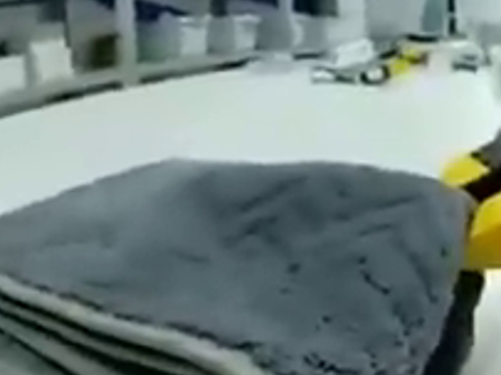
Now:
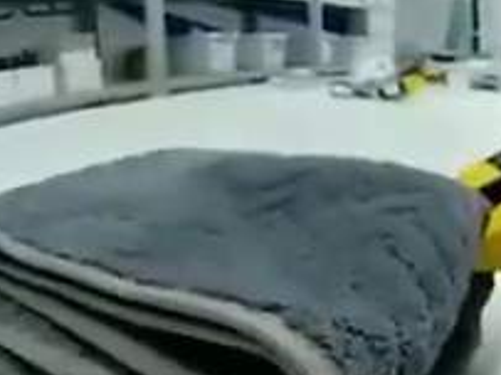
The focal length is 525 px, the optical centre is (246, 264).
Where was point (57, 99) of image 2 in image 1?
[28, 91]
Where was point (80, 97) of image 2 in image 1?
[51, 88]
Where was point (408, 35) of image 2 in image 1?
[381, 15]
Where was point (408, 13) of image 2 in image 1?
out of view
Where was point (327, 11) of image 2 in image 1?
out of view
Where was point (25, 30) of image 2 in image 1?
out of view
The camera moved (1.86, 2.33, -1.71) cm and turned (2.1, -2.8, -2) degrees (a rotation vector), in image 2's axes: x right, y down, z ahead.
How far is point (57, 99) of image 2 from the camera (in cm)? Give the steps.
Same point in image 1: (28, 91)
Lens distortion: too large to triangulate
Depth ≈ 236.3 cm
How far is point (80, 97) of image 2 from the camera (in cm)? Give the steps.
Same point in image 1: (51, 88)
Lens distortion: too large to triangulate
Depth ≈ 240.5 cm
